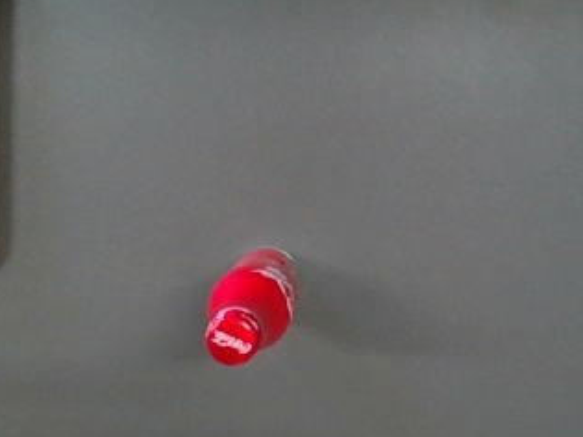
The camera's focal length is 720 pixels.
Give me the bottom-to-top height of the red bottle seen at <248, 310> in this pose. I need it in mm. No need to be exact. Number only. 166
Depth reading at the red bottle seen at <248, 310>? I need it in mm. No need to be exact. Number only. 390
